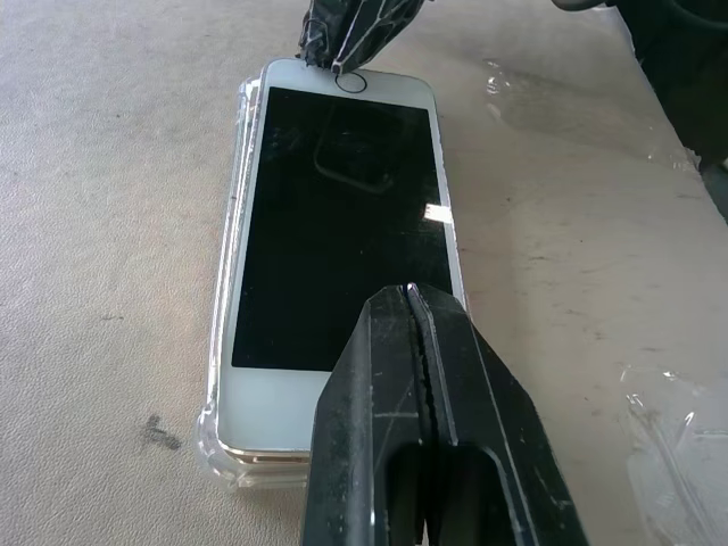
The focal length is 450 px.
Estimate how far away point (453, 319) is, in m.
0.08
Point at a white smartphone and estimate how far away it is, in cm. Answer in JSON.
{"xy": [347, 218], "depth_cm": 12.5}
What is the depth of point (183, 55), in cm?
15.9
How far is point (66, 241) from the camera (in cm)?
11.1
